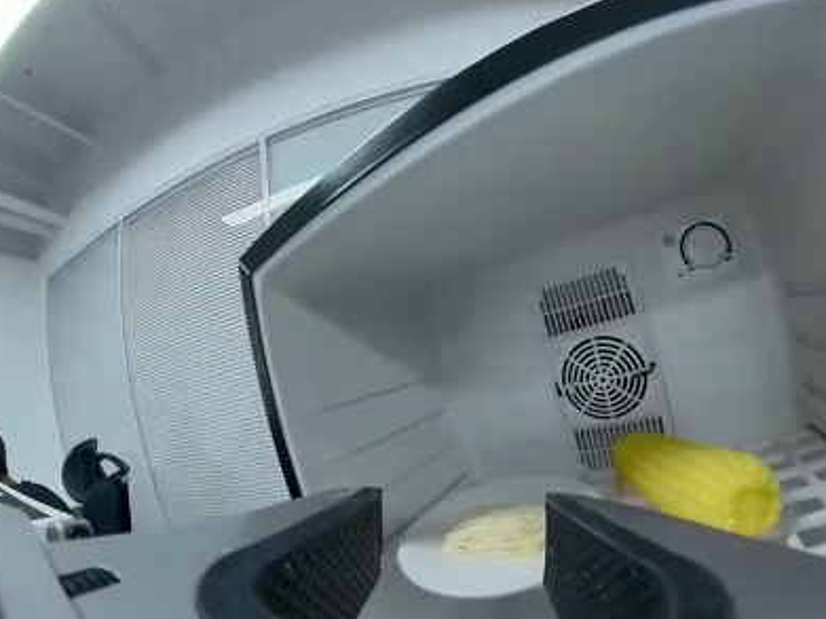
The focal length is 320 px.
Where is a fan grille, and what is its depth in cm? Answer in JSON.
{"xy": [607, 377], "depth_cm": 27.9}
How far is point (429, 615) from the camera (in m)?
0.24
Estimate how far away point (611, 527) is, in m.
0.07
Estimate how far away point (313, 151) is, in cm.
131.7
